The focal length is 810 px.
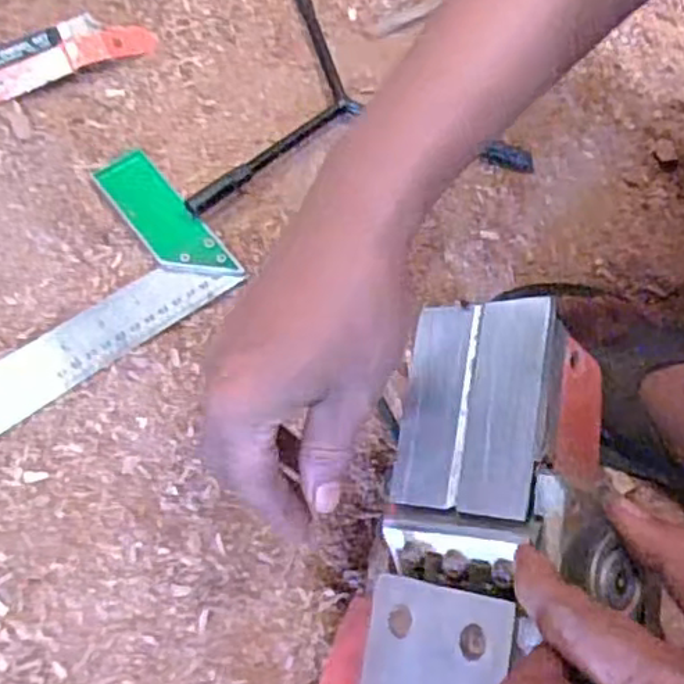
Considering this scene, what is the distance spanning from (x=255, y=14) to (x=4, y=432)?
39.2 cm

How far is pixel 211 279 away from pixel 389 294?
25.0 centimetres

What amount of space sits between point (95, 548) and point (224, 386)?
0.660 ft

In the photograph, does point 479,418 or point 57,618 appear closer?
point 479,418

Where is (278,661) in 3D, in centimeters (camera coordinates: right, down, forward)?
(-3.3, 16.8, 43.4)

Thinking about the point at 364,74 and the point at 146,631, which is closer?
the point at 146,631

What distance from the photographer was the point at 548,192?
59.0 centimetres

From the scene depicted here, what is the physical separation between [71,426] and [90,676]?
0.462 ft

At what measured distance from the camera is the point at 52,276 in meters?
0.54

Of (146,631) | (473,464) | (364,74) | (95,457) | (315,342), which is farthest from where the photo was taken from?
(364,74)

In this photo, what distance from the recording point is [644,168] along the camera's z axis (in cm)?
60.4

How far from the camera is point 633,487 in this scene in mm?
483

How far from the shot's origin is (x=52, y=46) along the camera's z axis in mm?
612

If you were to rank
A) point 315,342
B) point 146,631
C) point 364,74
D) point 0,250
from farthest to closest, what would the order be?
point 364,74
point 0,250
point 146,631
point 315,342

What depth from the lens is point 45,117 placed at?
1.970ft

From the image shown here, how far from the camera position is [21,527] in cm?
46.4

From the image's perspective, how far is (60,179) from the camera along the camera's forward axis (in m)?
0.57

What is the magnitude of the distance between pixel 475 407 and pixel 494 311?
44 millimetres

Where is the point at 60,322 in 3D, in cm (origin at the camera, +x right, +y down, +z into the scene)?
(-18.2, -1.3, 53.0)

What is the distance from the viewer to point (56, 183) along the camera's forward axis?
1.874 feet

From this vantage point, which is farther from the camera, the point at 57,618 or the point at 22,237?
the point at 22,237

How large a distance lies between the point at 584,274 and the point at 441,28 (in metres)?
0.31

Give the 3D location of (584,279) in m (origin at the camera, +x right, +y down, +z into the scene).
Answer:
(0.169, -0.043, 0.555)
